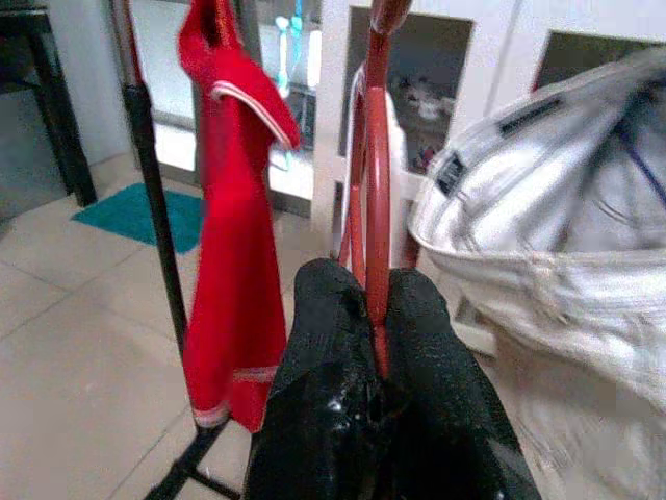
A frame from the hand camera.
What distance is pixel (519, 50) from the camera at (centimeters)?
70 cm
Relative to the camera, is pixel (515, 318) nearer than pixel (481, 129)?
Yes
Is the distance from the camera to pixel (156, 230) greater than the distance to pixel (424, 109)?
No
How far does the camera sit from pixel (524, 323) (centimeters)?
28 cm
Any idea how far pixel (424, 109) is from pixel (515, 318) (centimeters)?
69 cm
